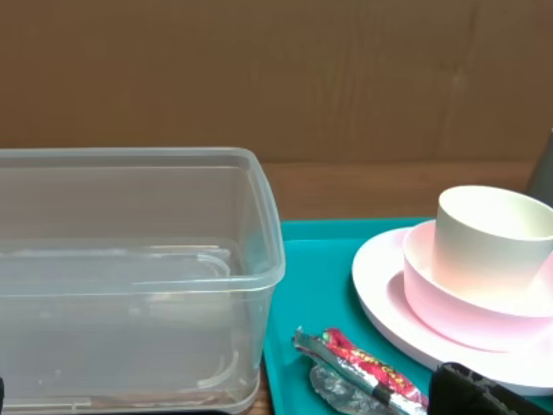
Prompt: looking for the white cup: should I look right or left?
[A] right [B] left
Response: A

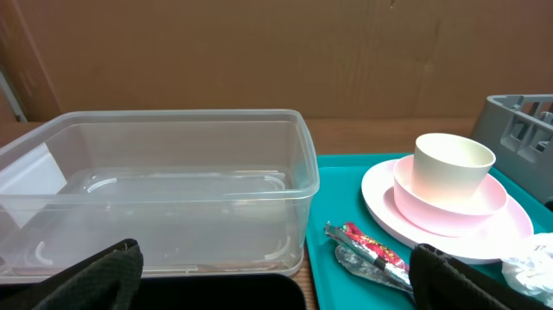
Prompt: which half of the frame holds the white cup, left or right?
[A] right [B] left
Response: A

